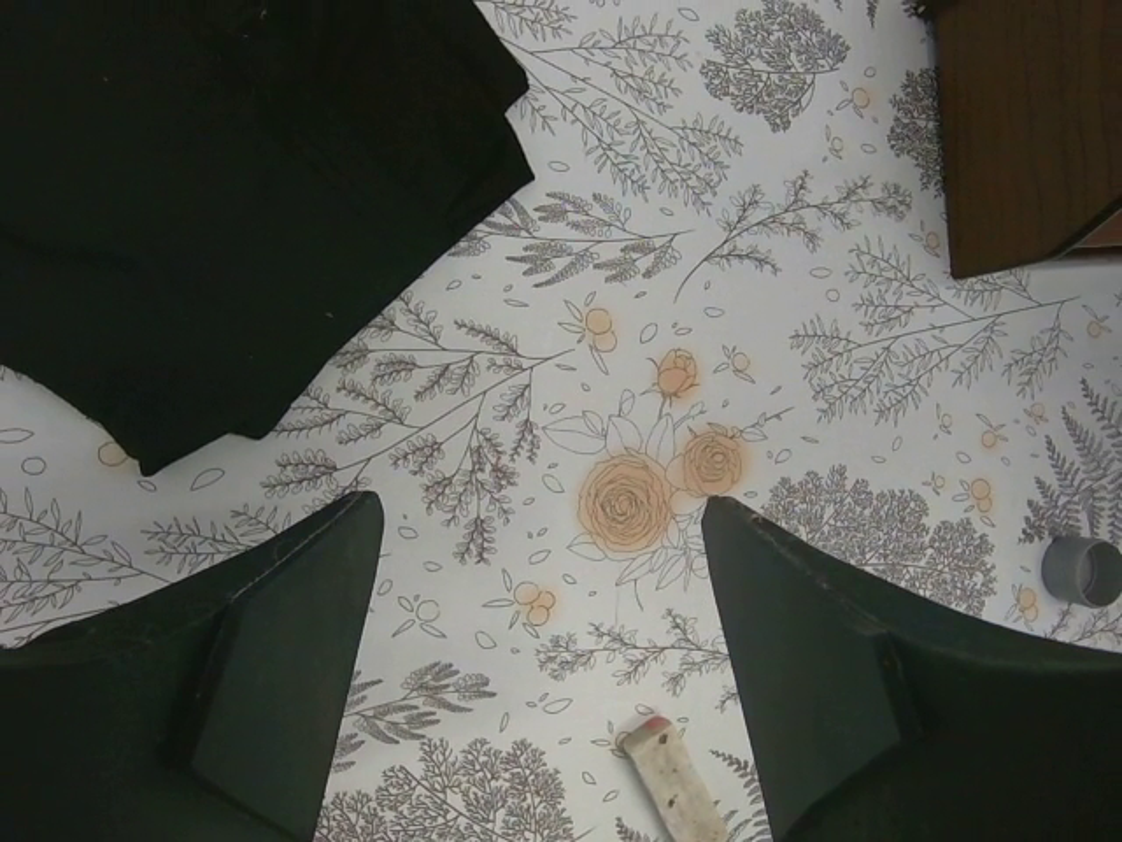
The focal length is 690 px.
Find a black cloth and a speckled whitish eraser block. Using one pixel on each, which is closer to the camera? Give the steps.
Black cloth: at (232, 174), depth ≈ 21.5 cm
Speckled whitish eraser block: at (660, 755), depth ≈ 25.9 cm
Compare the depths: 21.5 < 25.9
Closer to the camera: black cloth
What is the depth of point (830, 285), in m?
0.297
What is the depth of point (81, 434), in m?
0.219
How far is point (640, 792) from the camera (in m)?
0.270
